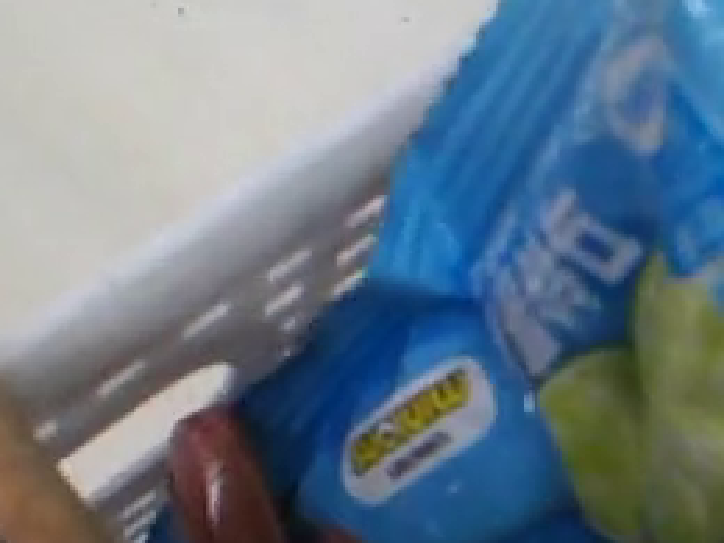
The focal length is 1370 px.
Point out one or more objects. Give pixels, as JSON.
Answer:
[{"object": "blue chip bag", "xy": [641, 282]}]

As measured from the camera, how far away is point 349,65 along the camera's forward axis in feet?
0.710

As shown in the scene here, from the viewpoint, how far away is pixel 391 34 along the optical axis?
0.719 feet

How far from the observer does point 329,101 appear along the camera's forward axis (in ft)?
0.700

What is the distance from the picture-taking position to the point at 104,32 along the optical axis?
0.696 ft
